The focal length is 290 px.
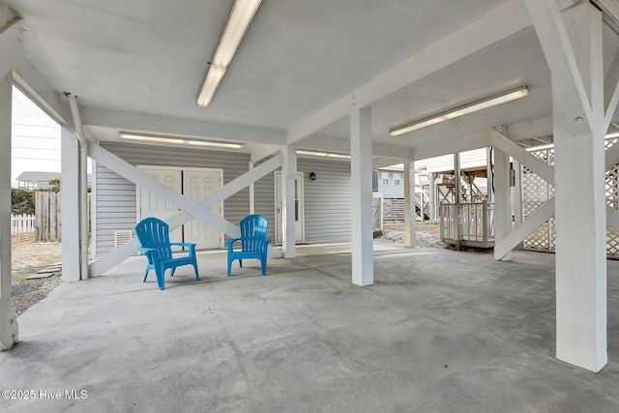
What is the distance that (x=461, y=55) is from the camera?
2.68 meters

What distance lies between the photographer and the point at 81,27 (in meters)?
2.63

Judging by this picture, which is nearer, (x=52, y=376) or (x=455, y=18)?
(x=52, y=376)

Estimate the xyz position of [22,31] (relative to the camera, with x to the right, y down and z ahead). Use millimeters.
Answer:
(-2477, -1512, 2518)

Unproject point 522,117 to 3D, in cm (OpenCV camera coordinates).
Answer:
(391, -163, 534)

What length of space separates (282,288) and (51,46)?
11.9 feet

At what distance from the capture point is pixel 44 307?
3.21 metres

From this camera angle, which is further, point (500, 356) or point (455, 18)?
point (455, 18)

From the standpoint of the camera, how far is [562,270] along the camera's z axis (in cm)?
195

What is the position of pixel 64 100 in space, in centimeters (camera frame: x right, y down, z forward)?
(-357, -155, 424)

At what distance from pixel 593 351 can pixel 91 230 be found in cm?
822

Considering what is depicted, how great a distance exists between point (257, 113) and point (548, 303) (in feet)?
15.7

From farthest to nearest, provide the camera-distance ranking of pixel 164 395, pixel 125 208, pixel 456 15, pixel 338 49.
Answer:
1. pixel 125 208
2. pixel 338 49
3. pixel 456 15
4. pixel 164 395

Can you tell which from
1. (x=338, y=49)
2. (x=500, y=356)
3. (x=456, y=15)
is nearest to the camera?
(x=500, y=356)

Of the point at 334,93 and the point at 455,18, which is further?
the point at 334,93

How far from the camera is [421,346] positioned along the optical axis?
219cm

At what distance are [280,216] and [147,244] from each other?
14.4ft

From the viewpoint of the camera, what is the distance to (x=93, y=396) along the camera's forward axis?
64.2 inches

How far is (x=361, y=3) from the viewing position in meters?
2.32

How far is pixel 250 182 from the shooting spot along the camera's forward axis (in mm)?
6250

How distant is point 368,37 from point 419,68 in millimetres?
684

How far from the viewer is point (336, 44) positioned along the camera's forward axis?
292 centimetres

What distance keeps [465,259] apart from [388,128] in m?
3.12
